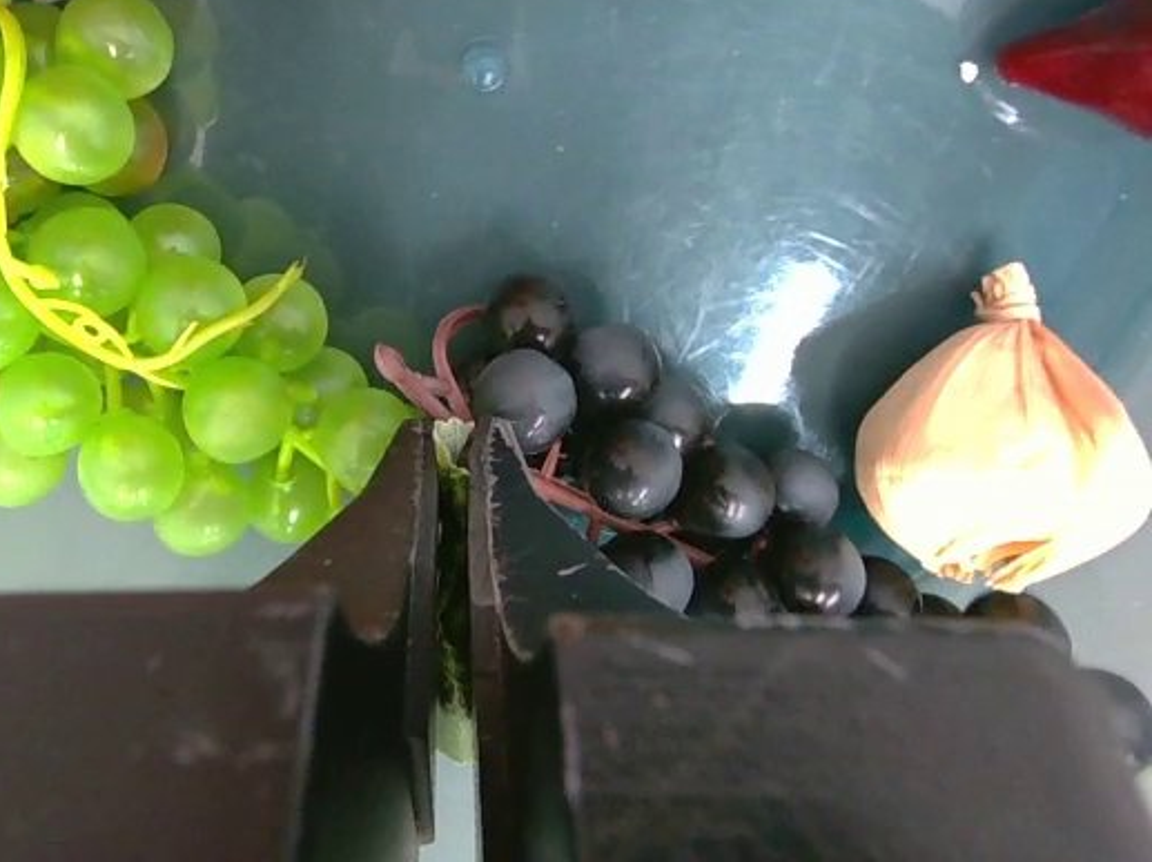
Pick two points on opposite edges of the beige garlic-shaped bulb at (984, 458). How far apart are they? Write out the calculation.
Physical size ≈ 4.6 cm
Edges: (884, 531), (1097, 377)
Size in pixels = √((1097 - 884)² + (531 - 377)²) = 263 px
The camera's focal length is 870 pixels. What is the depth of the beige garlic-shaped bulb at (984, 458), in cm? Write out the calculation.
Depth = focal length × physical size / size in pixels = 870 × 4.6 / 263 = 15.2 cm
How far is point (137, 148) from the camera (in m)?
0.15
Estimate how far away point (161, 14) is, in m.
0.14
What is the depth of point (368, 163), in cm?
16.7
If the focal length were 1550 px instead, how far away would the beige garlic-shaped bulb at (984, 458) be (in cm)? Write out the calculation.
Depth = focal length × physical size / size in pixels = 1550 × 4.6 / 263 = 27.1 cm
